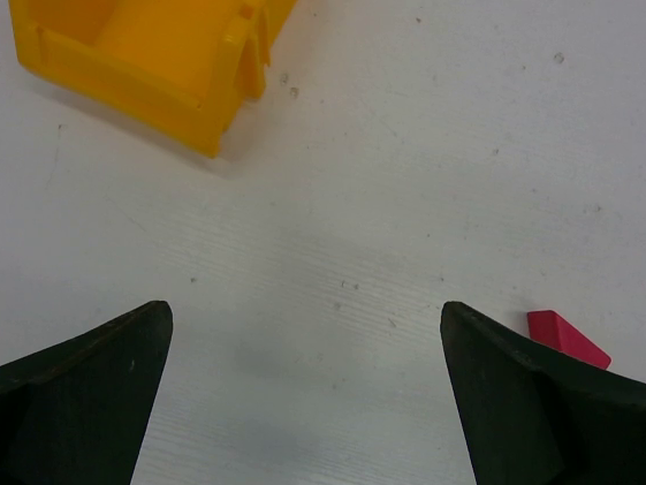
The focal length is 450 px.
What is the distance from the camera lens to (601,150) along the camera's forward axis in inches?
11.58

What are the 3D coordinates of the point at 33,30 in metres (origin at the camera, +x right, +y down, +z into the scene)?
(-0.149, -0.109, 0.234)

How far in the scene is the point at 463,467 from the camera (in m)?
0.252

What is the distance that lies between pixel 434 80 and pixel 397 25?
0.045m

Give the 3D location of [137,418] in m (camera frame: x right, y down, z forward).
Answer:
(-0.052, 0.049, 0.123)

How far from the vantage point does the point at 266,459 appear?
0.804ft

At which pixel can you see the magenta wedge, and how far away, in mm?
(567, 339), 240 mm

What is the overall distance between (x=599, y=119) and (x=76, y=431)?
33.6 centimetres

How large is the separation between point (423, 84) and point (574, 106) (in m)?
0.103

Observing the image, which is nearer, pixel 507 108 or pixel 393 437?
pixel 393 437

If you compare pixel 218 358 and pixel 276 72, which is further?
pixel 276 72

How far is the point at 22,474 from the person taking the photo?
0.078 metres

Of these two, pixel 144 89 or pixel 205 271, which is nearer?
pixel 144 89

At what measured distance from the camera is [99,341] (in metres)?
0.106

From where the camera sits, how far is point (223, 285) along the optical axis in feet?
0.858

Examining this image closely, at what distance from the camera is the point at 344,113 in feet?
0.942

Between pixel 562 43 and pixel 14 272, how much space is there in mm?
377

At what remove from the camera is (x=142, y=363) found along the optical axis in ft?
0.416
